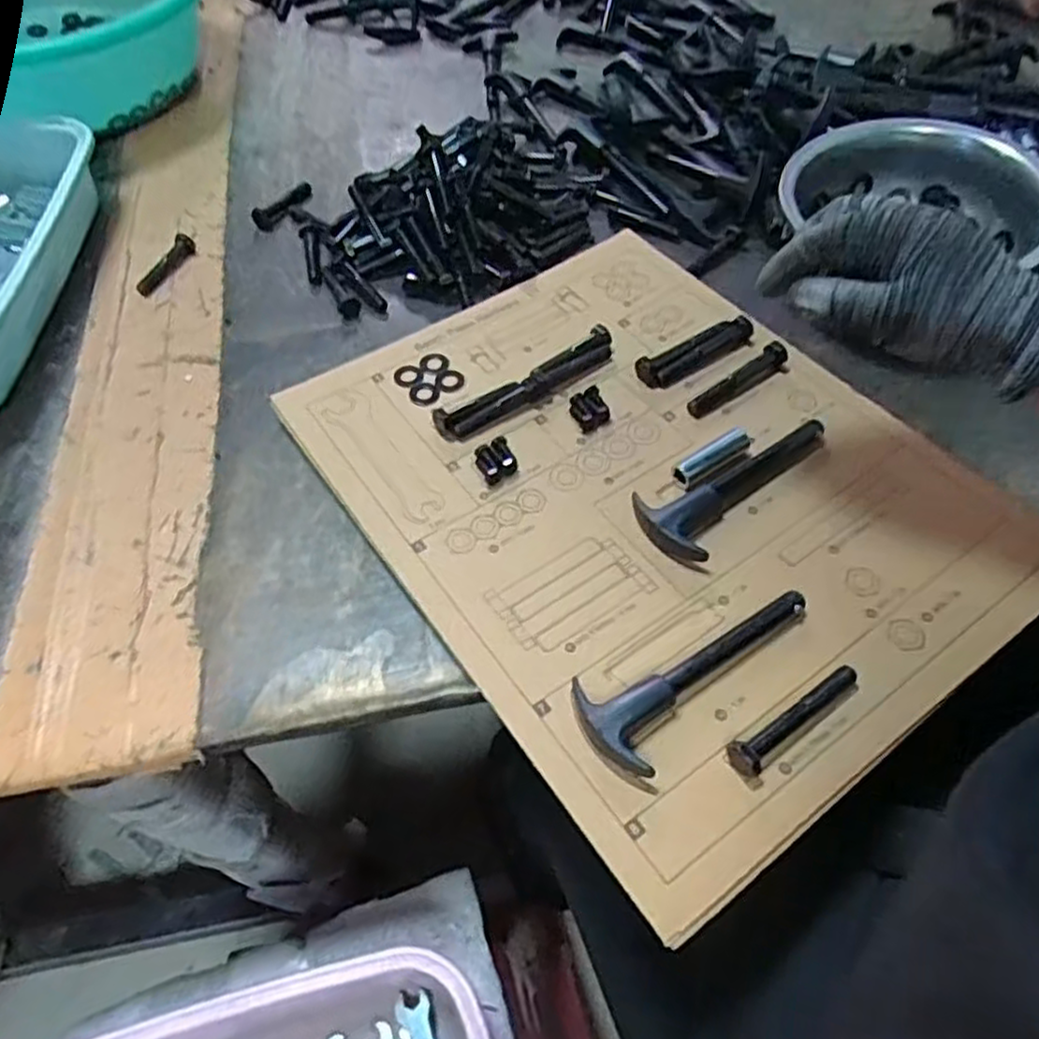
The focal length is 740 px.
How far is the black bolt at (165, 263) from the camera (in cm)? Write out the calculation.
Edge pixels: (191, 236), (143, 297)
Actual span ~ 6.0 cm
Span in the image = sqrt((191 - 143)**2 + (297 - 236)**2) = 78 px
Distance = focal length * actual span / span in the image = 740 * 6.0 / 78 = 56.9 cm
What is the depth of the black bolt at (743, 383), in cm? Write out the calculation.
Edge pixels: (693, 417), (786, 349)
Actual span ~ 7.3 cm
Span in the image = sqrt((786 - 693)**2 + (417 - 349)**2) = 115 px
Distance = focal length * actual span / span in the image = 740 * 7.3 / 115 = 47.0 cm
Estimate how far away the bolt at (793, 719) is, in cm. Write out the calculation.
Edge pixels: (733, 769), (849, 666)
Actual span ~ 7.2 cm
Span in the image = sqrt((849 - 733)**2 + (769 - 666)**2) = 155 px
Distance = focal length * actual span / span in the image = 740 * 7.2 / 155 = 34.4 cm
